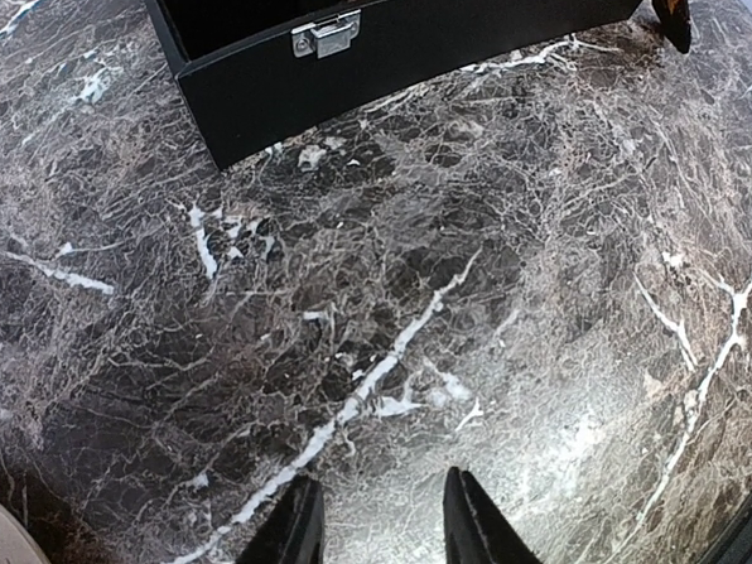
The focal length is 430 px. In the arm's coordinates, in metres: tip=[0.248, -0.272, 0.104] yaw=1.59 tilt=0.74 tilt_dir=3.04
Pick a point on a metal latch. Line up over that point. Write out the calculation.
Metal latch: at (329, 37)
Spot straight below the gripper: (358, 447)
Gap right in the image ≈ -0.015 m
Gap up in the image ≈ 0.156 m
Image right, in the arm's axes = (cos(yaw), sin(yaw)) = (cos(1.59), sin(1.59)) = (-0.019, 1.000)
Image up, in the arm's axes = (-sin(yaw), cos(yaw)) = (-1.000, -0.019)
Move = gap right × image right + gap up × image up = -0.015 × (-0.019, 1.000) + 0.156 × (-1.000, -0.019) = (-0.156, -0.018) m
Target = tip + move = (0.248, -0.272) + (-0.156, -0.018) = (0.092, -0.290) m
Distance to move = √((-0.156)² + (-0.018)²) = 0.157 m
Lined up before moving (within 0.02 m)? 0.157 ≥ 0.02, so no
